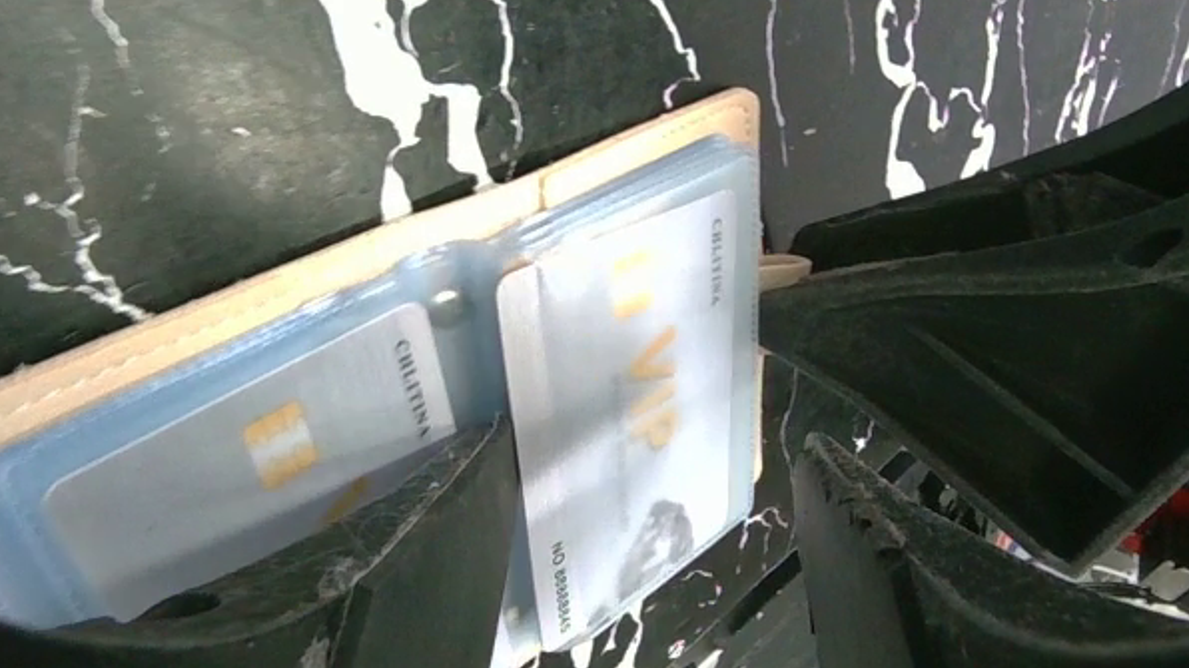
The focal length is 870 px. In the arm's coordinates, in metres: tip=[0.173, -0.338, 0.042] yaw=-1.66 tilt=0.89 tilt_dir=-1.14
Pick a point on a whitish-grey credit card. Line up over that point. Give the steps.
Whitish-grey credit card: pixel (270, 461)
Going straight down, the gripper lands at: (589, 411)
Error right in the image ≈ -0.055 m
Error up in the image ≈ 0.015 m, ignoring height (the point only appears below the landing spot because of the viewpoint)
Image right, in the arm's axes = (cos(yaw), sin(yaw)) = (cos(-1.66), sin(-1.66)) = (-0.089, -0.996)
Image up, in the arm's axes = (-sin(yaw), cos(yaw)) = (0.996, -0.089)
Move = error right × image right + error up × image up = -0.055 × (-0.089, -0.996) + 0.015 × (0.996, -0.089) = (0.020, 0.053) m
New position = tip + move = (0.173, -0.338) + (0.020, 0.053) = (0.193, -0.285) m
Distance to move = √(0.020² + 0.053²) = 0.057 m
Lined up before the move (within 0.02 m)? 0.057 ≥ 0.02, so no
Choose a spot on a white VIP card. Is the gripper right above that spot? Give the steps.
White VIP card: pixel (617, 312)
Going straight down, the gripper lands at: (589, 411)
Error right in the image ≈ 0.007 m
Error up in the image ≈ 0.018 m
Image right, in the arm's axes = (cos(yaw), sin(yaw)) = (cos(-1.66), sin(-1.66)) = (-0.089, -0.996)
Image up, in the arm's axes = (-sin(yaw), cos(yaw)) = (0.996, -0.089)
Move = error right × image right + error up × image up = 0.007 × (-0.089, -0.996) + 0.018 × (0.996, -0.089) = (0.017, -0.009) m
New position = tip + move = (0.173, -0.338) + (0.017, -0.009) = (0.190, -0.347) m
Distance to move = √(0.017² + (-0.009)²) = 0.019 m
Lined up (within 0.02 m)? 0.019 < 0.02, so yes
